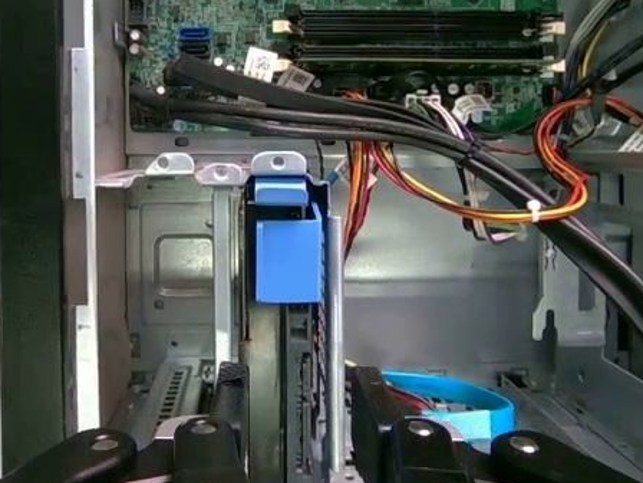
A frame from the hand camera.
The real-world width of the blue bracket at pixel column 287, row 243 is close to 21 mm.
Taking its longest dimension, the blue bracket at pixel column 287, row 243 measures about 39 mm.
